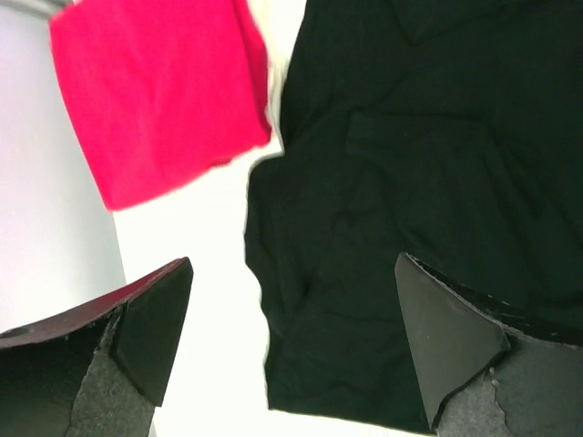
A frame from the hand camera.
Looking at this frame, how far are the fingertips from the black cloth seen at (x=432, y=114), in centimeters? My estimate: 20 cm.
